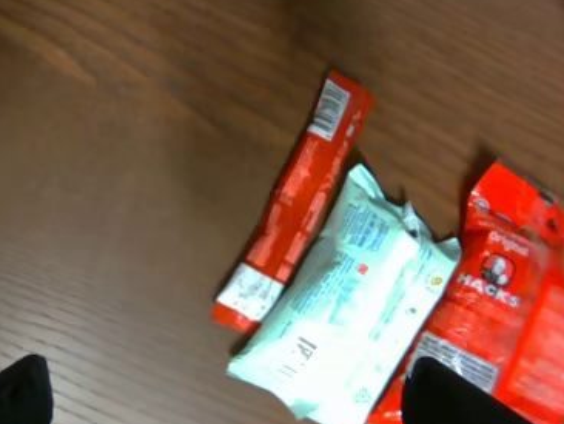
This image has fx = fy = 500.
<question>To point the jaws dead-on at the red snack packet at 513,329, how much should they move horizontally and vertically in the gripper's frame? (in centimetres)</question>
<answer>15.7 centimetres to the right / 10.6 centimetres down</answer>
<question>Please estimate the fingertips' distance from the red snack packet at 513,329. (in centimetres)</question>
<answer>Approx. 23.7 centimetres</answer>
